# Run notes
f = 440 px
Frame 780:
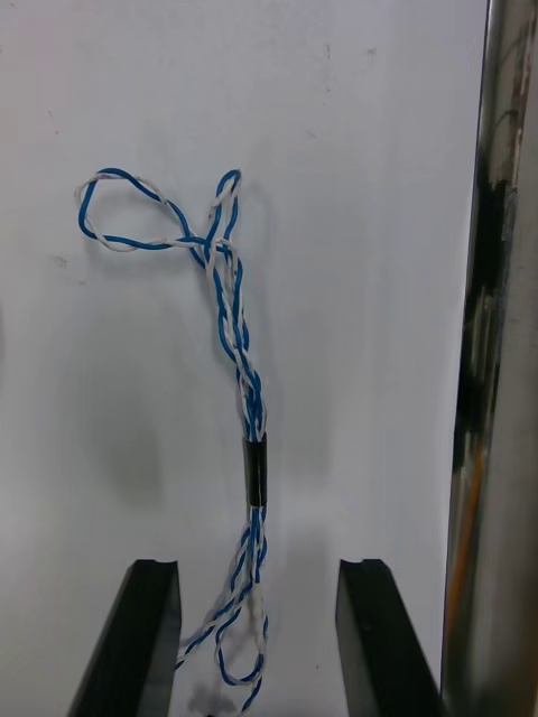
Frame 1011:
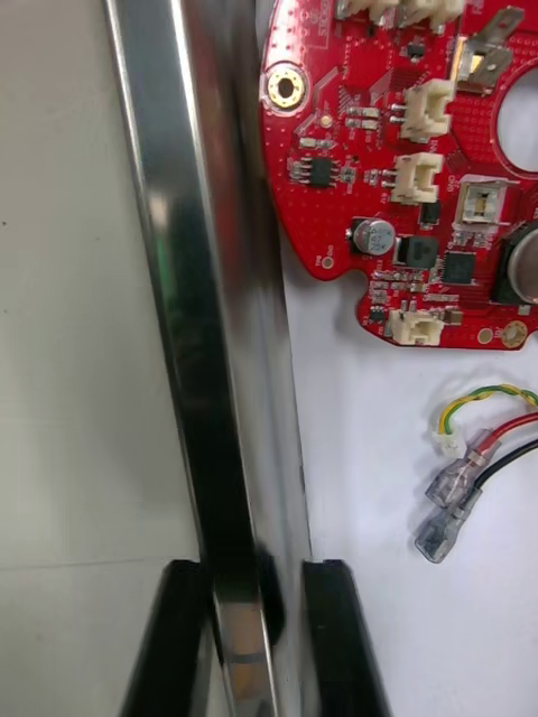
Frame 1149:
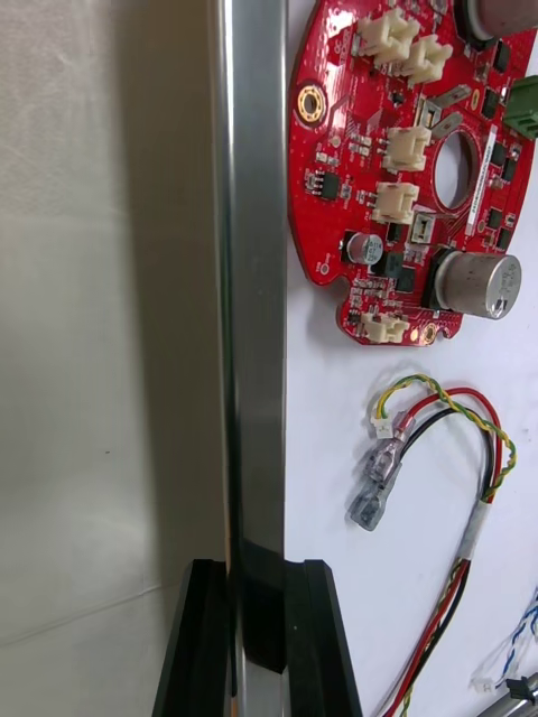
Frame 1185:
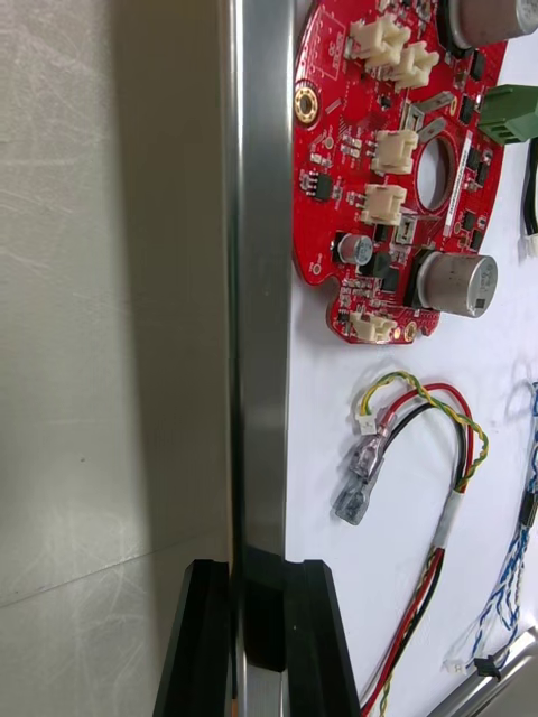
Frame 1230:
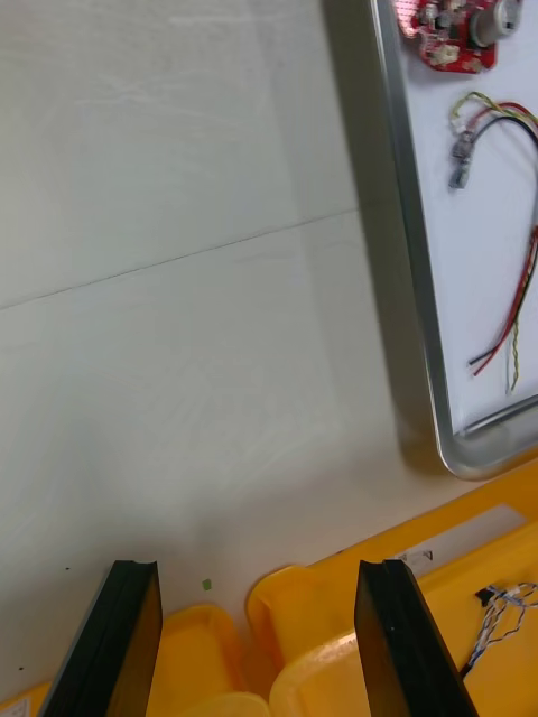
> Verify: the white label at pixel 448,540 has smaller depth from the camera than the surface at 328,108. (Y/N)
N
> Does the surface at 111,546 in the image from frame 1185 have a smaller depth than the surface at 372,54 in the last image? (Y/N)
Y
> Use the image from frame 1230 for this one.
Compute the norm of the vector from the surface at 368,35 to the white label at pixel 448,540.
28.9cm
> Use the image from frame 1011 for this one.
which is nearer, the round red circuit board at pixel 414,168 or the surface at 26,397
the round red circuit board at pixel 414,168
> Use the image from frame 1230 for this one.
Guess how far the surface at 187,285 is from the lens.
21.9cm
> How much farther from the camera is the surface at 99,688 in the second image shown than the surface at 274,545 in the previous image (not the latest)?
5.0cm
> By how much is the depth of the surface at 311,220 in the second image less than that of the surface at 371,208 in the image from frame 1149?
4.4cm
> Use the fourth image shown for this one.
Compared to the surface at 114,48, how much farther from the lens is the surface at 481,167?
6.6cm
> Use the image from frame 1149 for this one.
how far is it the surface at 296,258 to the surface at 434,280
5.1cm
